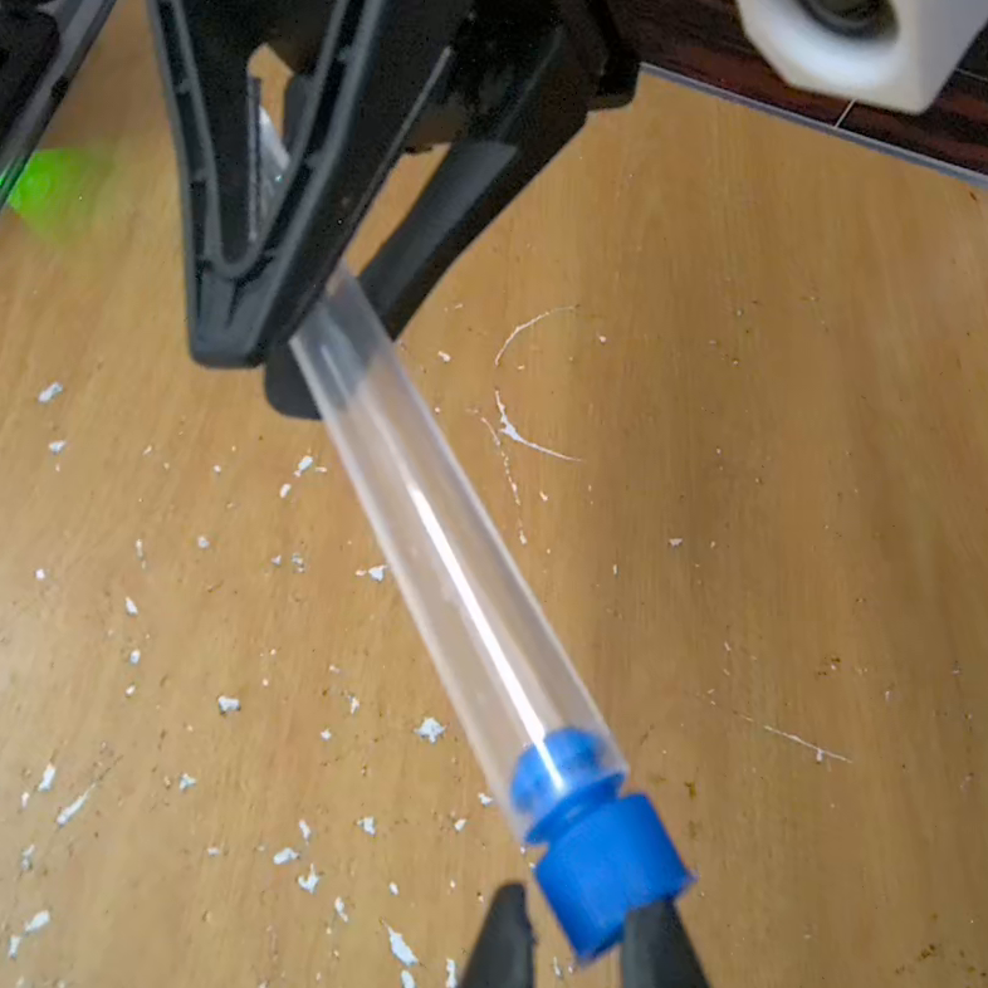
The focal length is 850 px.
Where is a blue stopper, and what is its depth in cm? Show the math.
Pixel: (611, 866)
Edge pixels: (550, 904), (671, 837)
Size in pixels = √((671 − 550)² + (904 − 837)²) = 138 px
True size ≈ 1.6 cm
Depth = focal length × true size / size in pixels = 850 × 1.6 / 138 = 9.9 cm
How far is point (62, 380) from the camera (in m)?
0.382
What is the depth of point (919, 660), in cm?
44.4
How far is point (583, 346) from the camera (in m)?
0.486
